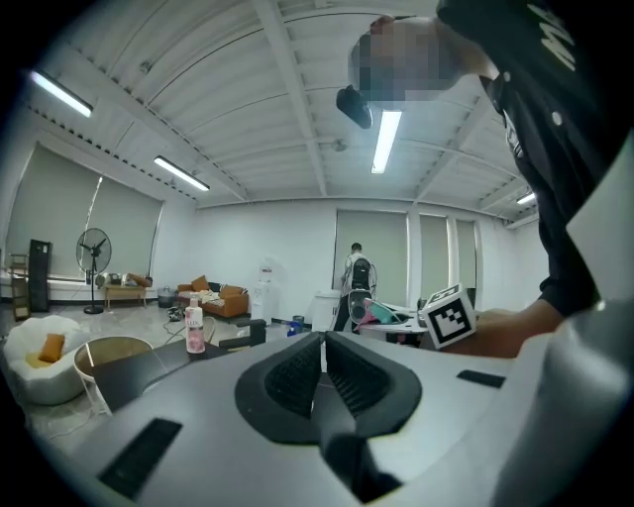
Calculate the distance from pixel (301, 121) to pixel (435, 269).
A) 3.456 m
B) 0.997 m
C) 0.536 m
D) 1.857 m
A
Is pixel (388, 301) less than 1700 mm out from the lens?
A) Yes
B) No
B
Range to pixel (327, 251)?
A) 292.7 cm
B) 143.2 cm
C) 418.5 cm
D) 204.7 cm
A
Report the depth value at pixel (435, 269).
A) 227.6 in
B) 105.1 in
B
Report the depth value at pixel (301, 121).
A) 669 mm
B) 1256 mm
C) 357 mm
B
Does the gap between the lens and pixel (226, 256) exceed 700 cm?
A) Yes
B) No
B
